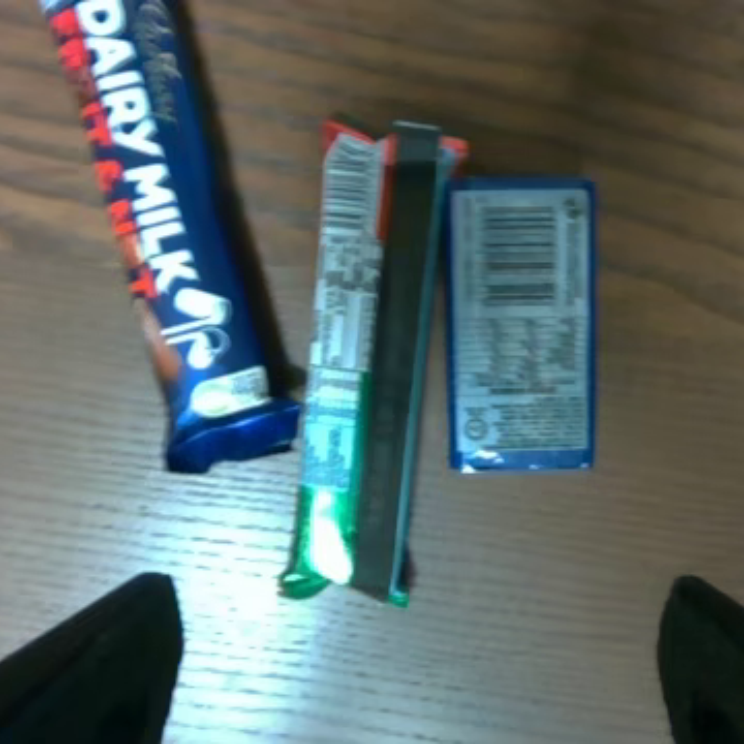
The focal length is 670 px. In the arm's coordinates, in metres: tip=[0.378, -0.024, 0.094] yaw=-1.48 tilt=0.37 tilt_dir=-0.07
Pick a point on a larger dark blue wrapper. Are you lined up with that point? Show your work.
Larger dark blue wrapper: at (122, 52)
Where the gripper would land: (391, 467)
Offset right in the picture ≈ -0.067 m
Offset up in the picture ≈ 0.105 m
Picture right, in the arm's axes = (cos(yaw), sin(yaw)) = (cos(-1.48), sin(-1.48)) = (0.091, -0.996)
Picture up, in the arm's axes = (-sin(yaw), cos(yaw)) = (0.996, 0.091)
Move = offset right * picture right + offset up * picture up = -0.067 * (0.091, -0.996) + 0.105 * (0.996, 0.091) = (0.098, 0.076) m
Target = tip + move = (0.378, -0.024) + (0.098, 0.076) = (0.476, 0.052) m
Length of the move = sqrt(0.098^2 + 0.076^2) = 0.124 m
Lined up (within 0.02 m)? 0.124 >= 0.02, so no
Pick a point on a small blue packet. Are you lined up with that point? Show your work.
Small blue packet: at (521, 220)
Where the gripper would land: (391, 467)
Offset right in the picture ≈ 0.033 m
Offset up in the picture ≈ 0.065 m
Picture right, in the arm's axes = (cos(yaw), sin(yaw)) = (cos(-1.48), sin(-1.48)) = (0.091, -0.996)
Picture up, in the arm's axes = (-sin(yaw), cos(yaw)) = (0.996, 0.091)
Move = offset right * picture right + offset up * picture up = 0.033 * (0.091, -0.996) + 0.065 * (0.996, 0.091) = (0.068, -0.027) m
Target = tip + move = (0.378, -0.024) + (0.068, -0.027) = (0.446, -0.051) m
Length of the move = sqrt(0.068^2 + (-0.027)^2) = 0.073 m
Lined up (within 0.02 m)? 0.073 >= 0.02, so no
